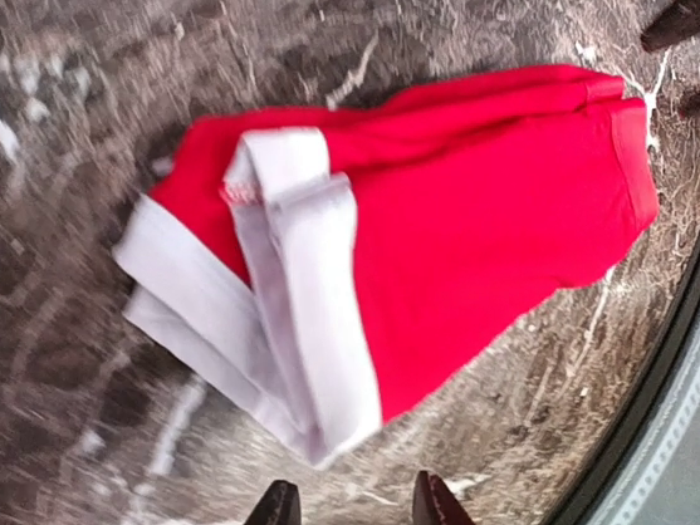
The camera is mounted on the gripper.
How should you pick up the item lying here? Pinch a raised fold, lift gently
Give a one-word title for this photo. Garment
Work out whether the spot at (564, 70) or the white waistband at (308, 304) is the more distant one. spot at (564, 70)
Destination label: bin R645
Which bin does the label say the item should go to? Bin R645
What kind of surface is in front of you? A brown, marble-patterned surface
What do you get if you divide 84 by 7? Dividing 84 by 7 gives 12.
